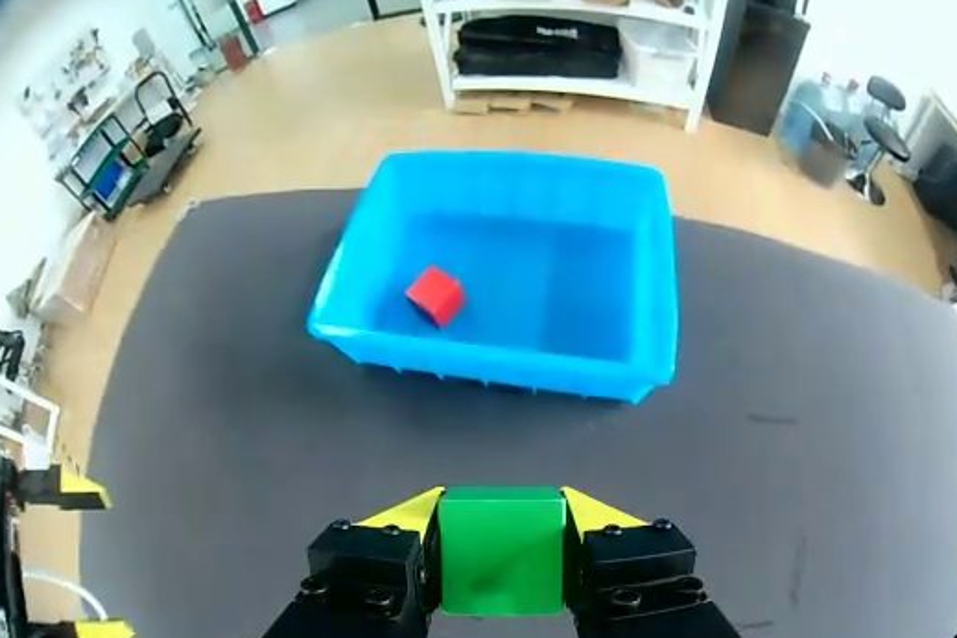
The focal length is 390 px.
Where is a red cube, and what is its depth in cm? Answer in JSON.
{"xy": [436, 292], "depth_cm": 27.6}
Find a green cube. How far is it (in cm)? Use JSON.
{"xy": [502, 533], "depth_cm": 8.8}
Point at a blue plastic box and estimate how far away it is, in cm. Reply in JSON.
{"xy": [559, 246], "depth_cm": 32.0}
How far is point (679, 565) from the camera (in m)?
0.069
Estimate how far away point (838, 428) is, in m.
0.243
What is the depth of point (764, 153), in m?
1.343
